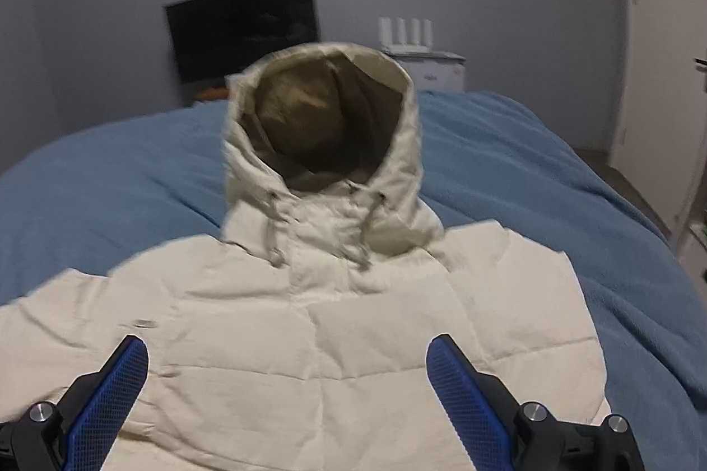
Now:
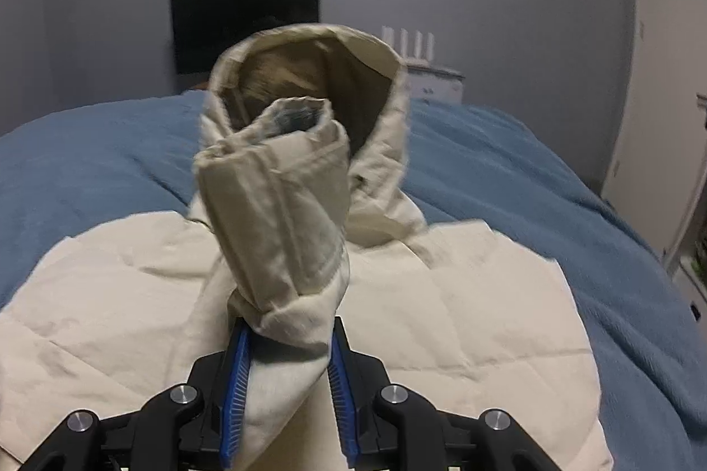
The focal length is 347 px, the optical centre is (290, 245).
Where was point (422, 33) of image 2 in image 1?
[419, 20]
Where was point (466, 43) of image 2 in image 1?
[463, 26]
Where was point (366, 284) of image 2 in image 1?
[393, 291]
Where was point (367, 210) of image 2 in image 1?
[389, 224]
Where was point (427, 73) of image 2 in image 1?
[428, 60]
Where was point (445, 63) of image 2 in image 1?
[445, 47]
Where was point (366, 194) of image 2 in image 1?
[388, 208]
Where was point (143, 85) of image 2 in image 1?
[148, 97]
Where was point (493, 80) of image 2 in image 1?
[494, 60]
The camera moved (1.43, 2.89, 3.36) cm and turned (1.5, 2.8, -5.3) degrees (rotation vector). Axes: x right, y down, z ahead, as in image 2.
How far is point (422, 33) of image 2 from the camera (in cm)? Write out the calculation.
Same point in image 1: (419, 20)
Lens distortion: too large to triangulate
Estimated depth ~ 135.3 cm
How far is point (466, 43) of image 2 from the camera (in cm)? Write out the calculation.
Same point in image 1: (463, 26)
Lens distortion: too large to triangulate
Estimated depth ~ 133.7 cm
